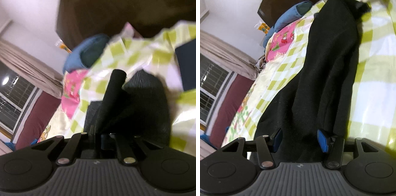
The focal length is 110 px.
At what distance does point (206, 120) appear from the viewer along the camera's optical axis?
6.044ft

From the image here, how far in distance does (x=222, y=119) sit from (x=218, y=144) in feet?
1.85

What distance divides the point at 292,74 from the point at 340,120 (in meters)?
0.30

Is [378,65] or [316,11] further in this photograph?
[316,11]

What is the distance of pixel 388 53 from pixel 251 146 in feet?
0.71

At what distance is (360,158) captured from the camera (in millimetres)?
58

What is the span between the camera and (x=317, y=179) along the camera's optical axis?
0.152 ft

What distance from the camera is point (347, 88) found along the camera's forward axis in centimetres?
16.1

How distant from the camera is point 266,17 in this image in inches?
44.73

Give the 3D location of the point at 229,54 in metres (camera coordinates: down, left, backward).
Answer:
(-0.866, 1.316, -1.763)

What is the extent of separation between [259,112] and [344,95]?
15.93 inches

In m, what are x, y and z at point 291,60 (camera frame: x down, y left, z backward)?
(-0.195, 0.036, -0.558)

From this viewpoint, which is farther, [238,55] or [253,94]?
[238,55]

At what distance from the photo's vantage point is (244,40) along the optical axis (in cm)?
195.4

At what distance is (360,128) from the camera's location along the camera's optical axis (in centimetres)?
11.8

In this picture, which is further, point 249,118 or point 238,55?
point 238,55

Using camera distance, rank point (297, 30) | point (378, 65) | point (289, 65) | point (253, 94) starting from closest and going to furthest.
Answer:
point (378, 65)
point (289, 65)
point (297, 30)
point (253, 94)

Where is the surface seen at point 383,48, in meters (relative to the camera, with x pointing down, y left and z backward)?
(-0.084, -0.140, -0.132)

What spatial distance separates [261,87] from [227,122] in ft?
5.37

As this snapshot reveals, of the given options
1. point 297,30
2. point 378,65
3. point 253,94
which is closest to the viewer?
point 378,65

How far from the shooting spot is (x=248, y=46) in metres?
2.03

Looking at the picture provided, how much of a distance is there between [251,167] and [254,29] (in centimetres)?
236.0

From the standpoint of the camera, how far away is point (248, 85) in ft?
6.53
